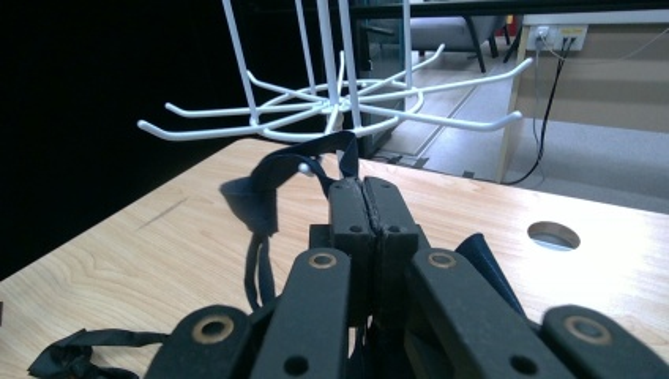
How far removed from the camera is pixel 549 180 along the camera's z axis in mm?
1581

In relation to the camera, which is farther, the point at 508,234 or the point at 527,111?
the point at 527,111

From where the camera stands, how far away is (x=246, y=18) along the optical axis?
1.331m

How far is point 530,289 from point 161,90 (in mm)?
1257

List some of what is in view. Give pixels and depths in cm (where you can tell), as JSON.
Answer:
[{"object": "strap", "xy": [286, 168]}, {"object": "wall socket", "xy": [559, 32], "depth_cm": 115.8}]

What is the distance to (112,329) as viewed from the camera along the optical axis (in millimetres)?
307

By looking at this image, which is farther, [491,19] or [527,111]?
[491,19]

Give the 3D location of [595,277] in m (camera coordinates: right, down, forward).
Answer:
(0.247, 0.083, 0.321)

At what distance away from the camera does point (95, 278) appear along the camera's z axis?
15.51 inches

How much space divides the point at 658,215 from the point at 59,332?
64.5 cm

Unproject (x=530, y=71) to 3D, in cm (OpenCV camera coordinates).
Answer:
(73.5, -43.7, 126.9)

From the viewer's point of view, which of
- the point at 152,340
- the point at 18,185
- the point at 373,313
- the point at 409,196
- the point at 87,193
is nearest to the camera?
the point at 373,313

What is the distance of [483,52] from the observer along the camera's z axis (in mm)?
3460

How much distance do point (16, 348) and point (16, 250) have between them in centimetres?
83.0

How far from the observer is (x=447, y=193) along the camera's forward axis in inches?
18.07

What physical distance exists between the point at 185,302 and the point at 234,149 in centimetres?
35.8

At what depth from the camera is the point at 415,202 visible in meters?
0.448

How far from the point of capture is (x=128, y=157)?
1.149 metres
